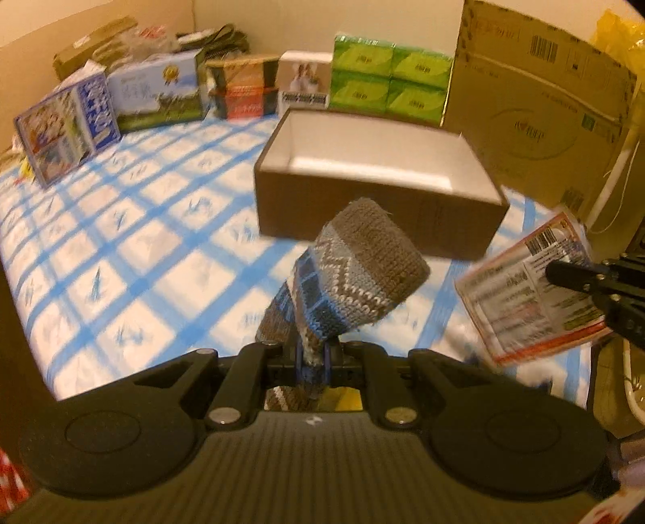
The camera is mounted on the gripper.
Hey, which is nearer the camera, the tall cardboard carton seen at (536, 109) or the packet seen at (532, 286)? packet
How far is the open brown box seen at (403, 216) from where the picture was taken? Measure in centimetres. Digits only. 37.5
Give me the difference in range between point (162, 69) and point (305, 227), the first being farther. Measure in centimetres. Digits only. 20.4
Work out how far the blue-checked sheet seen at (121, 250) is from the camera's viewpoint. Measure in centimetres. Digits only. 40.8
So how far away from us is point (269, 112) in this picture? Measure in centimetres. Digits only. 76.4
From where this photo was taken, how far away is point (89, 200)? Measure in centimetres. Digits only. 49.7
